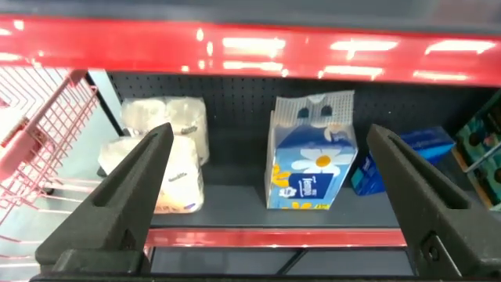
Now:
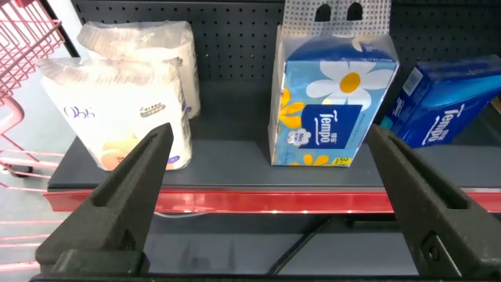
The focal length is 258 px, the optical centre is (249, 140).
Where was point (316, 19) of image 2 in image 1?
[298, 117]
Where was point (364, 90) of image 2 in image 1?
[334, 165]
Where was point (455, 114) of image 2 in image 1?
hidden
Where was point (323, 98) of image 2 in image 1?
[304, 169]
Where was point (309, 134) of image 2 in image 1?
[295, 190]
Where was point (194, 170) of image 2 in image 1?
[206, 212]
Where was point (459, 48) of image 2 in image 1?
[423, 105]
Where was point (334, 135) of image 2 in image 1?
[314, 190]
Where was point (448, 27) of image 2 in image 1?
[412, 91]
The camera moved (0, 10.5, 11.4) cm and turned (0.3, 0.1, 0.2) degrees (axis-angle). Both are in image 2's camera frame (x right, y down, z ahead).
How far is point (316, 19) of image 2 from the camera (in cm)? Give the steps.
Match in image 1: (298, 117)
Lens distortion: small
Without the rotation = (298, 117) rotated by (-0.3, -0.1, -0.2) degrees = (297, 118)
Parallax in y = 118 - 19 = 99 px
Pixels from centre = 118 - 140 = -22 px
Depth = (focal length · move down - pixels from centre · move ahead) / parallax = (258 · 10.5 - (-22) · 11.4) / 99 = (2709 - (-250.8)) / 99 = 2959.8 / 99 = 29.9 cm
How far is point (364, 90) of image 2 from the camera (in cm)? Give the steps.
Match in image 1: (334, 165)
Lens distortion: small
Without the rotation = (334, 165) rotated by (-0.3, -0.1, -0.2) degrees = (334, 166)
Parallax in y = 166 - 90 = 76 px
Pixels from centre = 166 - 140 = 26 px
Depth = (focal length · move down - pixels from centre · move ahead) / parallax = (258 · 10.5 - 26 · 11.4) / 76 = (2709 - 296.4) / 76 = 2412.6 / 76 = 31.7 cm
